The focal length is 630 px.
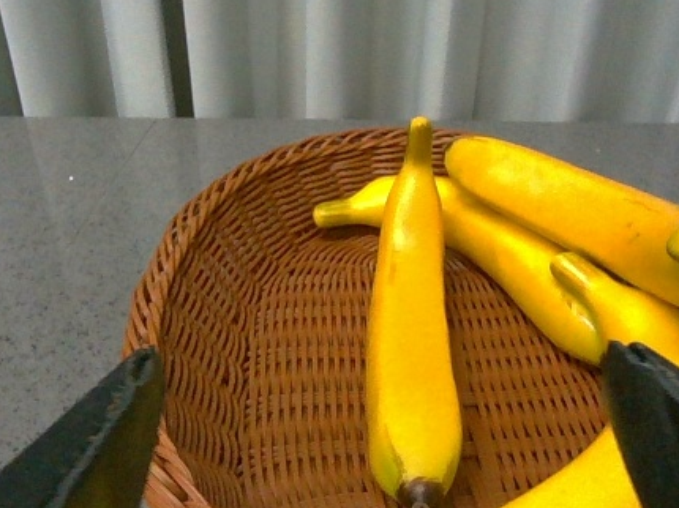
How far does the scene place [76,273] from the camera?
388 millimetres

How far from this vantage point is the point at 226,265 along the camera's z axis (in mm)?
342

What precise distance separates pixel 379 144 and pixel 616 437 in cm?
32.7

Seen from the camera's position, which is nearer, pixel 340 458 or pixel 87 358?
pixel 340 458

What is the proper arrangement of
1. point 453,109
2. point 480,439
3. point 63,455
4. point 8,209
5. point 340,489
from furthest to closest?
point 453,109 > point 8,209 > point 480,439 > point 340,489 > point 63,455

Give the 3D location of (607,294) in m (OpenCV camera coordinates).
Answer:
(0.117, 0.017, 0.282)

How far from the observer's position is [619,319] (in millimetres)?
273

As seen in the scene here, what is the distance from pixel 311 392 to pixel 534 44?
0.468 metres

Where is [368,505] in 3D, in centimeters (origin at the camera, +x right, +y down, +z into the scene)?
(1.1, 9.8, 25.0)

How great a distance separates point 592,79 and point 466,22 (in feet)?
0.472

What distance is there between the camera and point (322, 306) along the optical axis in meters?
0.348

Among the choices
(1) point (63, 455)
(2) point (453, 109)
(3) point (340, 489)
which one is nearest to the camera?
(1) point (63, 455)

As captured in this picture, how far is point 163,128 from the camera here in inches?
23.30

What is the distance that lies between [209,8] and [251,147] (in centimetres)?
14.0

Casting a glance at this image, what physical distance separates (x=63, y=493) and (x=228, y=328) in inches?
9.90

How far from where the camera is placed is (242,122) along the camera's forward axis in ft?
2.009

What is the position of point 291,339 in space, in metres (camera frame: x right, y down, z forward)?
(-0.025, 0.044, 0.325)

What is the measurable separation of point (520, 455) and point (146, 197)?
327 millimetres

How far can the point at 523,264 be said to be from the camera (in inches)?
13.04

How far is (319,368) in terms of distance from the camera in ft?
1.024

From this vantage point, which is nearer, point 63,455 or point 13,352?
point 63,455

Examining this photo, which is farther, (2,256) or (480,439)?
(2,256)

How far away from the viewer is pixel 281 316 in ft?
1.117
